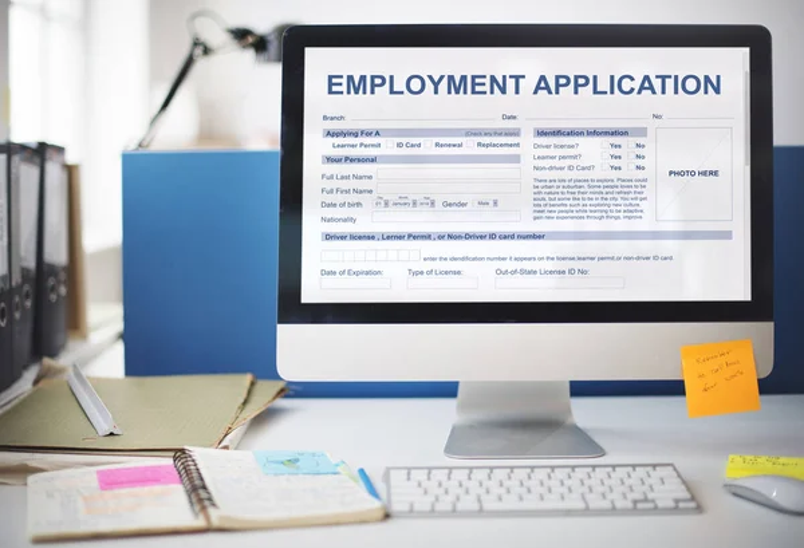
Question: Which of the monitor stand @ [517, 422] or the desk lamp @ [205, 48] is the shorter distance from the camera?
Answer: The monitor stand is closer.

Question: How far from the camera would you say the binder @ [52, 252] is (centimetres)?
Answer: The camera is 196.4 cm from the binder @ [52, 252].

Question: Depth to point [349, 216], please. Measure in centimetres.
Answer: I'd say 149.2 cm.

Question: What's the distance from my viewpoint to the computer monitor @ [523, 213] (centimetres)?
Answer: Looks like 149.2 cm.

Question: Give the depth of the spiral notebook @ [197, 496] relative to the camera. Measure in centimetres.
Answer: About 130.1 cm from the camera.

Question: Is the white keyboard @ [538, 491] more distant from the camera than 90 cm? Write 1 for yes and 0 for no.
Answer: 1

